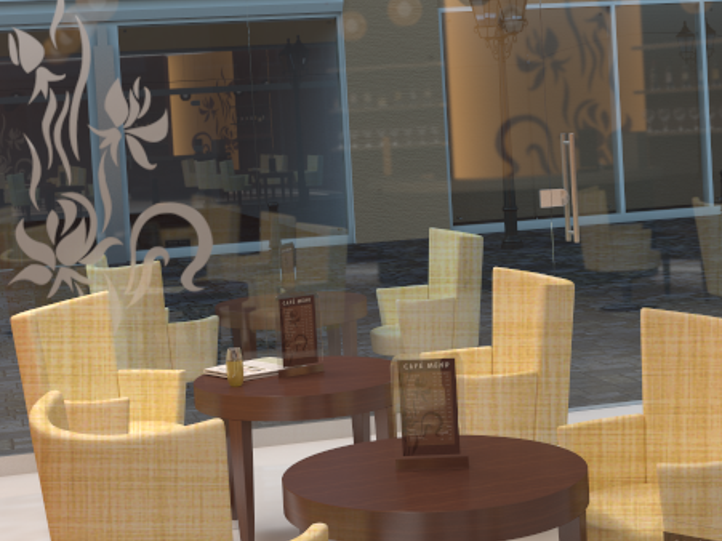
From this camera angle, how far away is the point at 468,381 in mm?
5546

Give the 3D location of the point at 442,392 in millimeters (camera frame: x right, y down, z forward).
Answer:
(233, 348, 4104)

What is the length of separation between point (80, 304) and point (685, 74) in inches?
151

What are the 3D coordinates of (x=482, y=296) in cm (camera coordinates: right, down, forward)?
(66, 14, 782)

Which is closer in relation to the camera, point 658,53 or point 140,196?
point 140,196

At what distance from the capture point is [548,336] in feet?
18.3

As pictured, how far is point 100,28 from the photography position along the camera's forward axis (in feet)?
23.5

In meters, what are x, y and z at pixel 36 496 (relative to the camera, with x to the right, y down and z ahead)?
(-1.54, 1.07, 6.77)

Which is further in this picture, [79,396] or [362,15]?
[362,15]

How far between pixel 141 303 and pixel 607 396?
267 cm

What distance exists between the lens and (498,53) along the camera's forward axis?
304 inches

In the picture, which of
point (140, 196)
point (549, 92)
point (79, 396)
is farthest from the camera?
point (549, 92)

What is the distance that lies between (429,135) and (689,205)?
159 cm

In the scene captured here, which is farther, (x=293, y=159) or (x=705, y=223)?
(x=705, y=223)

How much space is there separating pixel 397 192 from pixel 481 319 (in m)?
0.84

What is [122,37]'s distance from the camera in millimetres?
7187

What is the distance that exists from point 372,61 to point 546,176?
118 cm

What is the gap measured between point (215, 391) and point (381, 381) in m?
0.64

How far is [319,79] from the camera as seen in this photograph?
7.48 meters

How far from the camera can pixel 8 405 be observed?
23.6ft

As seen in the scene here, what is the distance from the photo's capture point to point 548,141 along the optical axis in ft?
25.7

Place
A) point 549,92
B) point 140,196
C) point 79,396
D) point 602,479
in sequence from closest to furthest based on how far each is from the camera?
point 602,479, point 79,396, point 140,196, point 549,92

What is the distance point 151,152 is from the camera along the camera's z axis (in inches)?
287
